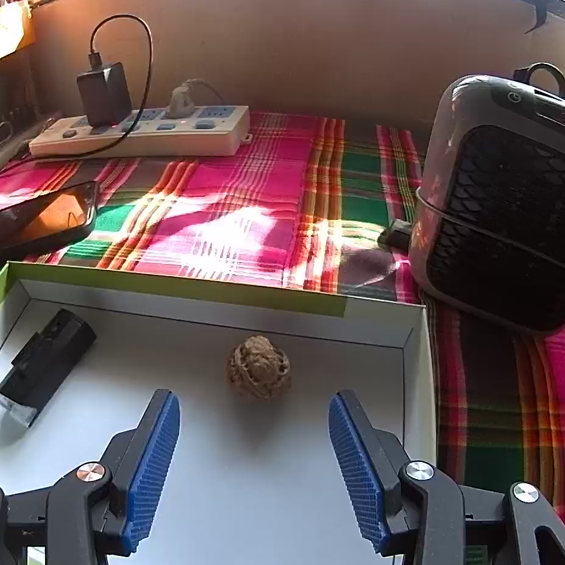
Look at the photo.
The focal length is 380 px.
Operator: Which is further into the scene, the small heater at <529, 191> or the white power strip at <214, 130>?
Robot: The white power strip
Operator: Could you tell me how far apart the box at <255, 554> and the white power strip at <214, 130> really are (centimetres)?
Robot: 32.4cm
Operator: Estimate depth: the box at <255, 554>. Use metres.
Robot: 0.129m
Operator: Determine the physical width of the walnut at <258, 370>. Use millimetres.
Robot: 28mm
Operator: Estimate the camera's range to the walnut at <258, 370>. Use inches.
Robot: 6.2in
